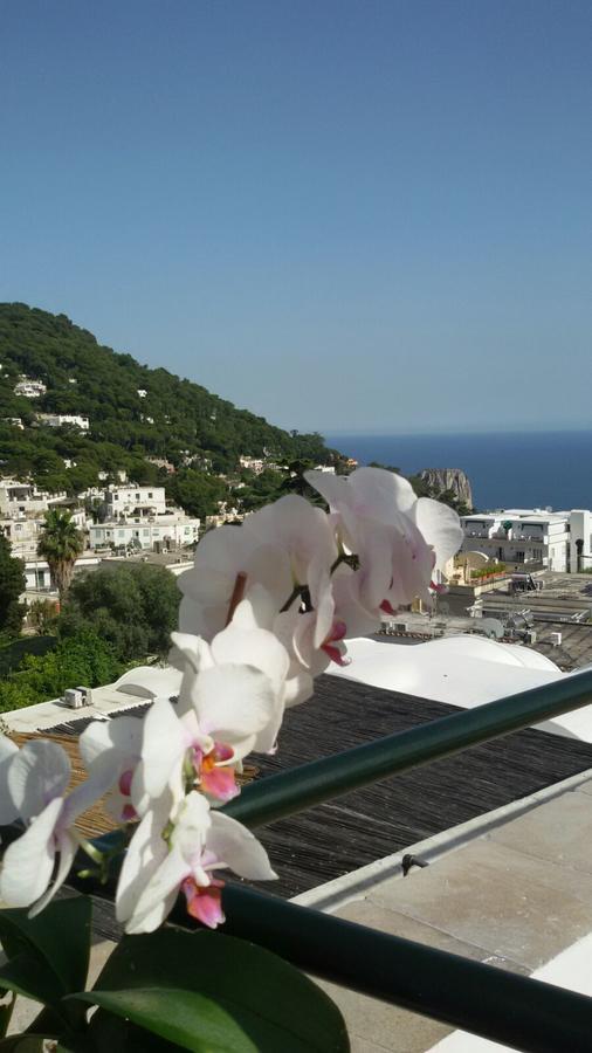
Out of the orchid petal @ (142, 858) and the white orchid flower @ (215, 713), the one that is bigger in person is the white orchid flower.
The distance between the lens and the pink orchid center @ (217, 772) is 733 mm.
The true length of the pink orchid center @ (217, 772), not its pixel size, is 27 mm.
